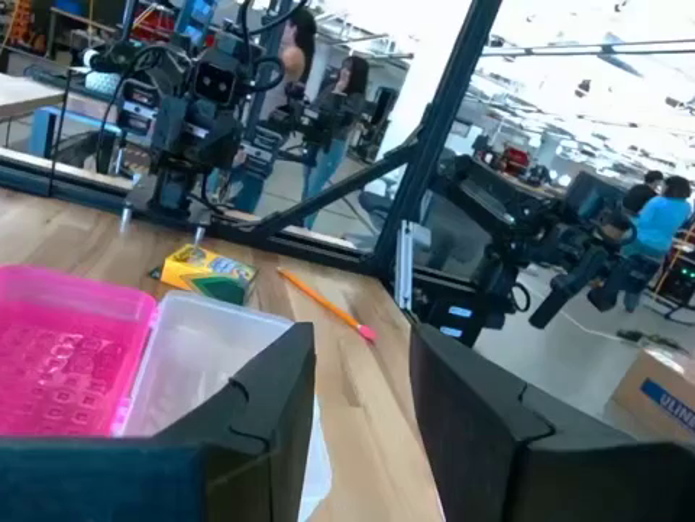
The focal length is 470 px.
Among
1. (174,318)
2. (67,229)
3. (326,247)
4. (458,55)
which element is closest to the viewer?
(174,318)

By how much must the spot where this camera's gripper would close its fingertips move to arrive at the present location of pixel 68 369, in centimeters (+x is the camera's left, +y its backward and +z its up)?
(21.7, -23.5, -6.2)

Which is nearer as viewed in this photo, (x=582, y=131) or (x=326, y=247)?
(x=326, y=247)

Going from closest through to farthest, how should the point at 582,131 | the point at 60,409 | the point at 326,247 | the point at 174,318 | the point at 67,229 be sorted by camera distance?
the point at 60,409 < the point at 174,318 < the point at 67,229 < the point at 326,247 < the point at 582,131

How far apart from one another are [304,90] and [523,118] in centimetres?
384.0

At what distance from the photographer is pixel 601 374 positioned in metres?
3.312

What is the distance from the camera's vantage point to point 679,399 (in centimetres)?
280.1

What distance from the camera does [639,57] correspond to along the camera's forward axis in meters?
3.685

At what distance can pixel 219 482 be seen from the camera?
0.124 ft

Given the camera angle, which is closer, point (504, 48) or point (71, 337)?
point (71, 337)

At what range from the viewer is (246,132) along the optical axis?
1.881 feet

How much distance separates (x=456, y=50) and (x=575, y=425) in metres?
0.738

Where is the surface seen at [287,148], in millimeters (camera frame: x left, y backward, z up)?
(77, -599, 143)

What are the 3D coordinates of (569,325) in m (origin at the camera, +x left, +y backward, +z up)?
(-1.913, -4.107, -0.558)

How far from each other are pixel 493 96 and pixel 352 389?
4.010 metres

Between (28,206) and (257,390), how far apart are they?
26.09 inches

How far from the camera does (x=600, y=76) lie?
378.0 cm

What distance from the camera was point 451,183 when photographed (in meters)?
0.797

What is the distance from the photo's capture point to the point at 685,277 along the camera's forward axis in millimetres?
4046

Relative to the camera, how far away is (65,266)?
48.5 centimetres

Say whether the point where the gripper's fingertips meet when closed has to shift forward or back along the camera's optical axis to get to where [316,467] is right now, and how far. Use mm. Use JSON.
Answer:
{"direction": "forward", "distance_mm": 201}

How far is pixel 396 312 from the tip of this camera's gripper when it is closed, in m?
0.599

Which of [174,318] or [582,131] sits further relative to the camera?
[582,131]

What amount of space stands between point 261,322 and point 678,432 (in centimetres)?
318.1

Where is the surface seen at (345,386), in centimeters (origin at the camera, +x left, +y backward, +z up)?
(0.3, -46.6, -12.5)

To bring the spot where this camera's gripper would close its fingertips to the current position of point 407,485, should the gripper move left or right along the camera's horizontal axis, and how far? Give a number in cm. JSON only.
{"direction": "right", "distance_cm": 4.1}

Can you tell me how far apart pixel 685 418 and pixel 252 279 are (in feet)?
10.284
